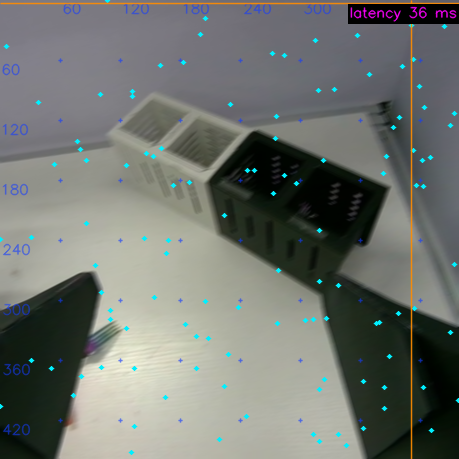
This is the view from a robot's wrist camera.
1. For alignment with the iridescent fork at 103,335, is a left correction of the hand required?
yes
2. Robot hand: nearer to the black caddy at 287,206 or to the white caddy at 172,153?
the black caddy
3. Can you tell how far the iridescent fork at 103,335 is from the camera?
51.4cm
